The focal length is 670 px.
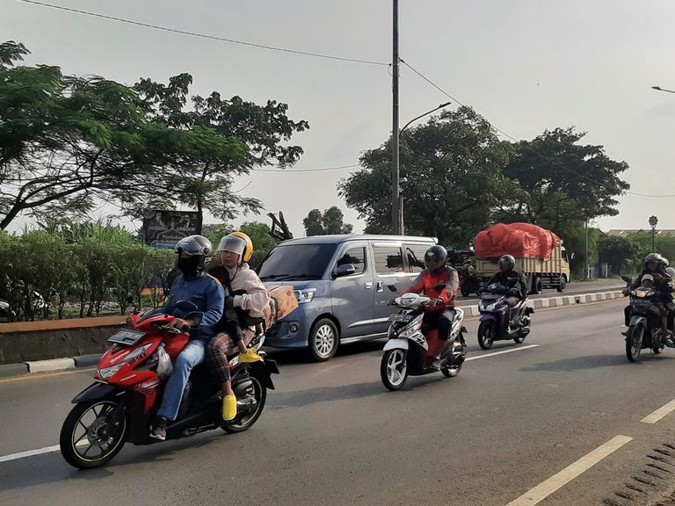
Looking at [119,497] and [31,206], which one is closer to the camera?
[119,497]

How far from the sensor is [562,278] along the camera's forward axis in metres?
33.4

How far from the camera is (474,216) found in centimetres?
3627

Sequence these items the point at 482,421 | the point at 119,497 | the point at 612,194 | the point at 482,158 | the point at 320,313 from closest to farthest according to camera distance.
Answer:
the point at 119,497, the point at 482,421, the point at 320,313, the point at 482,158, the point at 612,194

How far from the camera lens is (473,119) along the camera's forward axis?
118ft

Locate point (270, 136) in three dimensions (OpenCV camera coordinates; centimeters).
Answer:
(-282, -490, 2830)

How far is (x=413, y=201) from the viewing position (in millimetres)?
35614

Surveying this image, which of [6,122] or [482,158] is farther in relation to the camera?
[482,158]

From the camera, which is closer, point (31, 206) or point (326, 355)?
point (326, 355)

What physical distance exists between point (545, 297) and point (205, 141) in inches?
638

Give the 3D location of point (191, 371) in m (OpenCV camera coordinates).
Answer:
(-1.08, 0.88, 5.00)

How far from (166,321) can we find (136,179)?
44.5 ft

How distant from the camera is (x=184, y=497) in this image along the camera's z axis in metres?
4.13

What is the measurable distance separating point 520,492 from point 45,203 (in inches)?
636

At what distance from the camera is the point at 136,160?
53.0 ft

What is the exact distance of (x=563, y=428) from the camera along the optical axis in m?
5.78

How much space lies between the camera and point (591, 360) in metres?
9.62

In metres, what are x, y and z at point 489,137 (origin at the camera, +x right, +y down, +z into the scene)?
(8.08, -6.16, 35.60)

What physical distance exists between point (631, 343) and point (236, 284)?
6.37m

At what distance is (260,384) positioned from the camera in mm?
5862

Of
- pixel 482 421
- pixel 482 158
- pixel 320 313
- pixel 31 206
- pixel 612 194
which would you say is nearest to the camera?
pixel 482 421

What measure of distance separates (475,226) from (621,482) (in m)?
32.9

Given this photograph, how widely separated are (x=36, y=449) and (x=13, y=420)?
3.87 ft
